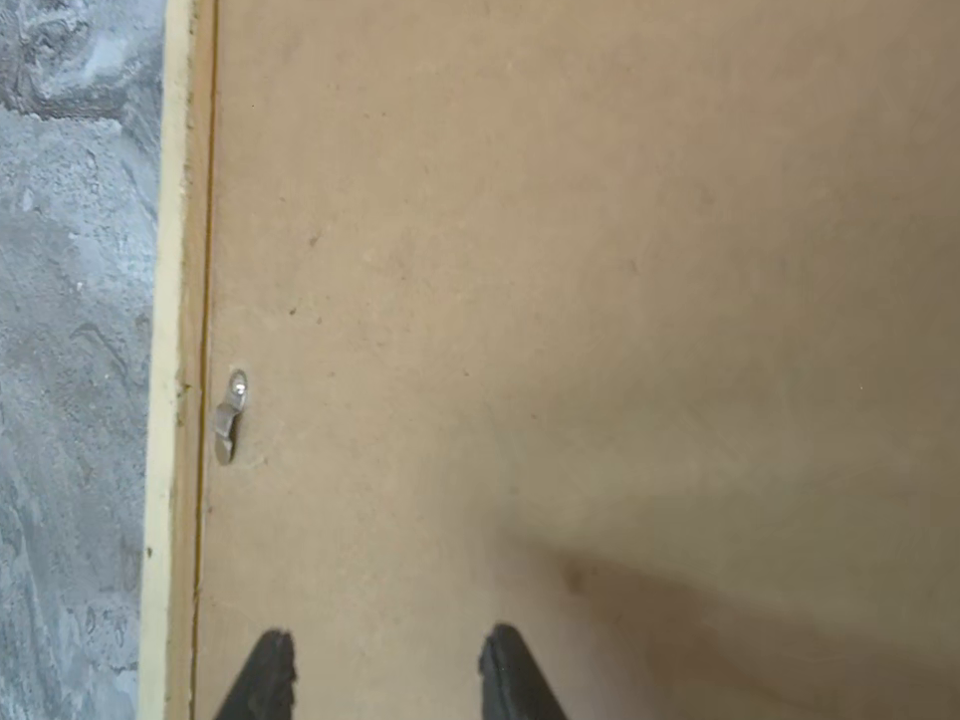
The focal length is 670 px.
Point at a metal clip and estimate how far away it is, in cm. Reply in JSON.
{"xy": [228, 409], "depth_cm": 17.3}
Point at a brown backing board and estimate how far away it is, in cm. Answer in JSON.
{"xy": [800, 285], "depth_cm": 9.2}
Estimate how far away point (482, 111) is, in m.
0.130
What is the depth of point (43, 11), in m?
0.312
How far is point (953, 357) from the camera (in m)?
0.081
